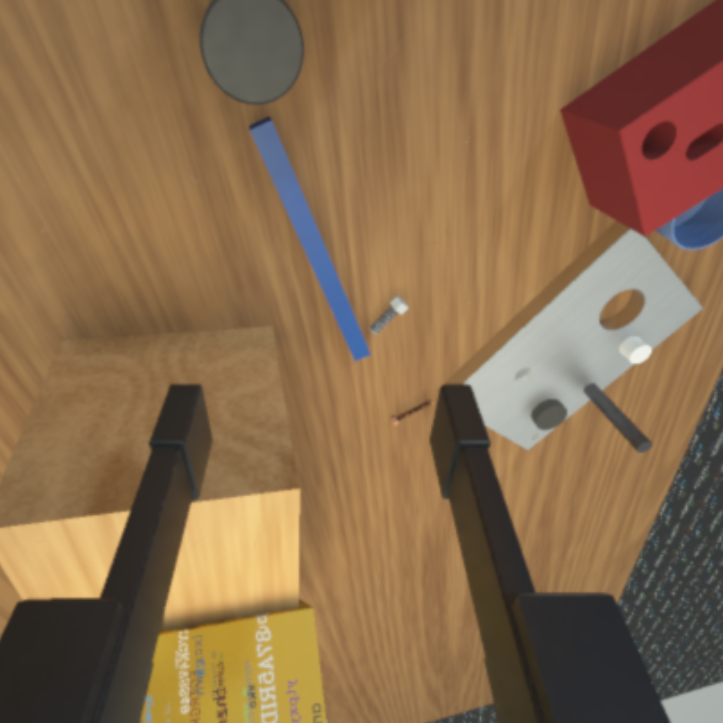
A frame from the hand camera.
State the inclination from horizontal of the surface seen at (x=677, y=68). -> About 90 degrees.
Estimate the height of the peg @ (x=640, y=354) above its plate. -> About 1.1 centimetres.
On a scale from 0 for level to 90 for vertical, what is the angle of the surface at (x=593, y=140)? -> About 90 degrees.
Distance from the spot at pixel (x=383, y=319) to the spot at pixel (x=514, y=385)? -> About 11.1 centimetres.
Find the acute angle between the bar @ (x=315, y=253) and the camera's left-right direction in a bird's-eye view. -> About 71 degrees.
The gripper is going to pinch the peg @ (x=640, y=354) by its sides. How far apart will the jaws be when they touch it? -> About 1.5 centimetres.
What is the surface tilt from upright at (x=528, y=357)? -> About 89 degrees.
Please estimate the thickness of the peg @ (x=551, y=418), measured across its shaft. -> About 2.4 centimetres.
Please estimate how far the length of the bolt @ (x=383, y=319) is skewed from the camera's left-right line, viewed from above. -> About 46 degrees.
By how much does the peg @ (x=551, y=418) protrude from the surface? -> About 0.7 centimetres.
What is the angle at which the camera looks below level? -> About 50 degrees.
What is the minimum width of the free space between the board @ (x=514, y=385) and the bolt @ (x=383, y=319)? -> About 6.9 centimetres.
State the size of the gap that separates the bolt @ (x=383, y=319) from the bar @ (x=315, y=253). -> About 0.5 centimetres.
